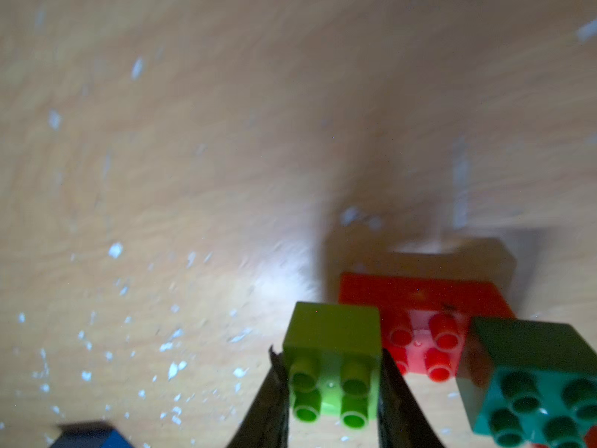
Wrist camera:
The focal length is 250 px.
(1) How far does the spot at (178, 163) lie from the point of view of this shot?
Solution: 10.1cm
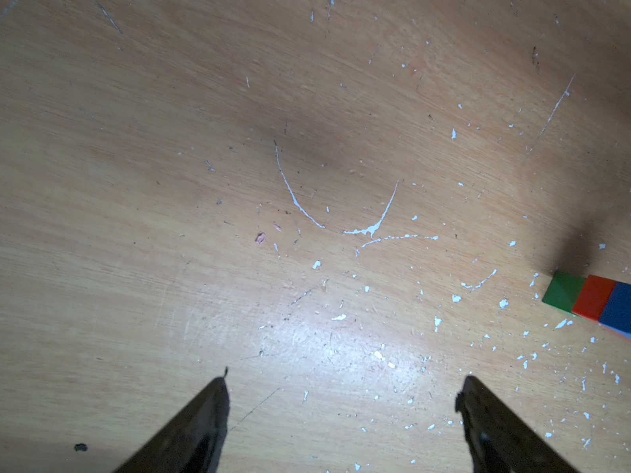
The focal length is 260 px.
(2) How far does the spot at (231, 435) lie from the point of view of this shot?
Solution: 22.1cm
